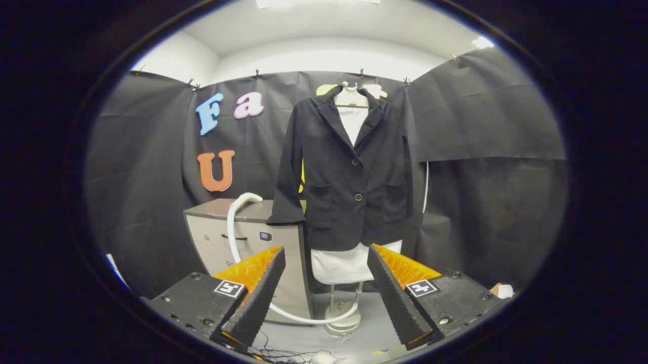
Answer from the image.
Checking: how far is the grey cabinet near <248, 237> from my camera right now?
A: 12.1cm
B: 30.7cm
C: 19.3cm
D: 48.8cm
D
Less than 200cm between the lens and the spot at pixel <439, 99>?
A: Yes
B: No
A
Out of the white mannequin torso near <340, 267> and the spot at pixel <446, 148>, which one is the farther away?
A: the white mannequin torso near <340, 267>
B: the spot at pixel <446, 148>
B
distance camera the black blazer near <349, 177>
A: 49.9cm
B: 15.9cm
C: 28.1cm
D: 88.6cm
A
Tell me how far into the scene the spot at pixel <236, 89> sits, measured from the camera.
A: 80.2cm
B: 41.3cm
A
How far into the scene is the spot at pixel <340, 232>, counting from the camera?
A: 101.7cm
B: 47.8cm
B
